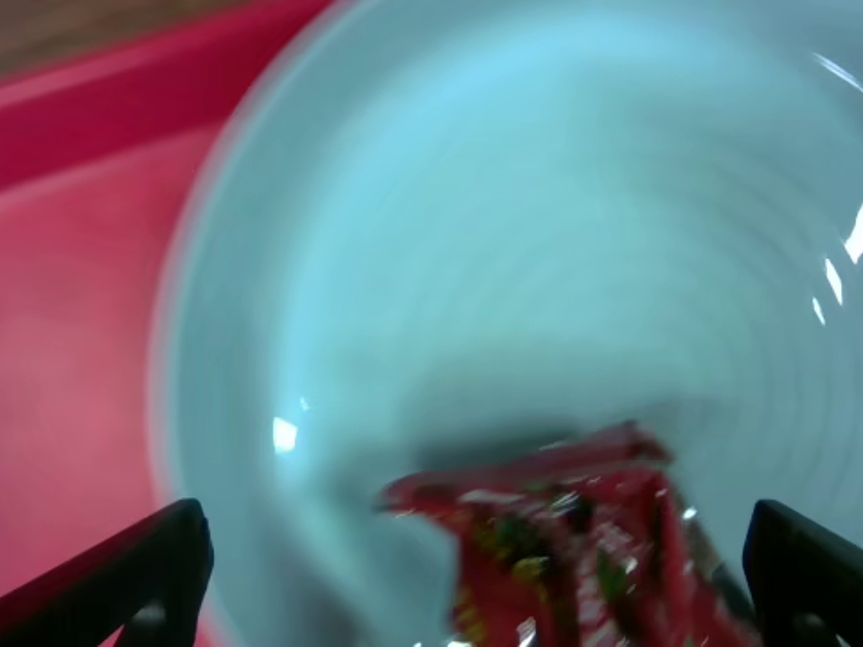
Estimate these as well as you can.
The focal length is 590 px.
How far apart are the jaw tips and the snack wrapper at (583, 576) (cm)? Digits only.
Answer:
3.1
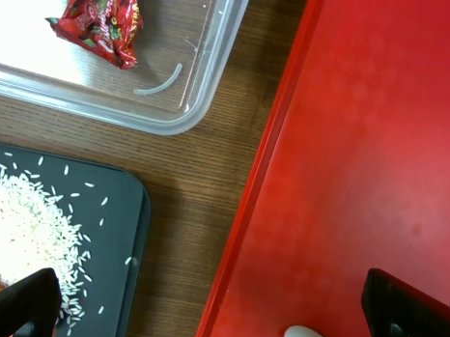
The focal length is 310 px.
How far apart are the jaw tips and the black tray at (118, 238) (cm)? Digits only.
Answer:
15.6
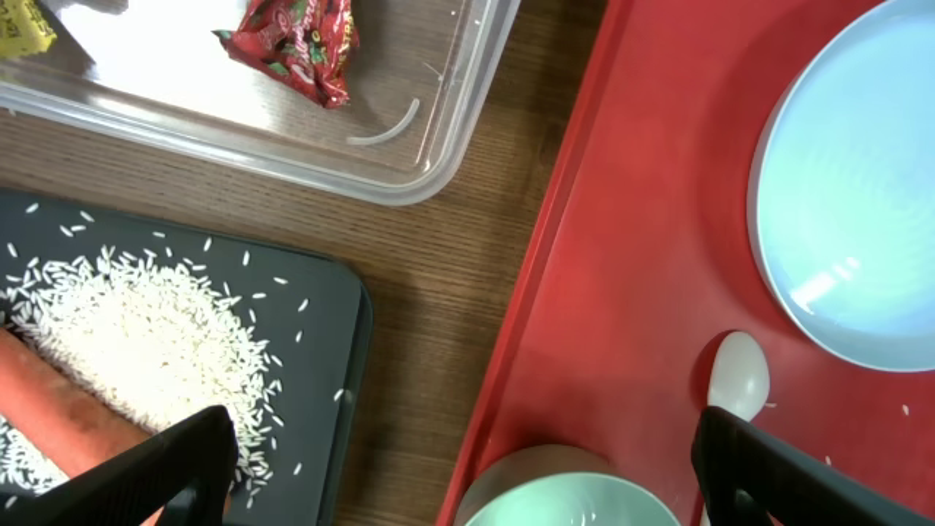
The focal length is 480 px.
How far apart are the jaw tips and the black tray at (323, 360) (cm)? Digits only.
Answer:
15.7
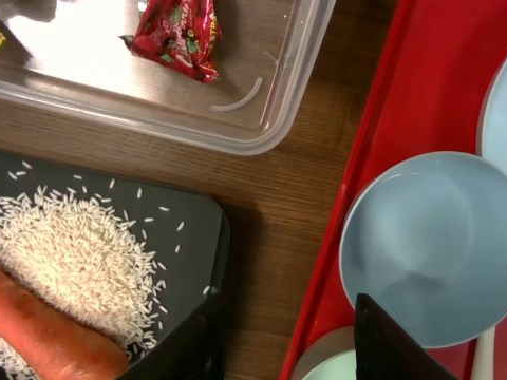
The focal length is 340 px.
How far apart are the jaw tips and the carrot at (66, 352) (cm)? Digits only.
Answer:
19.2
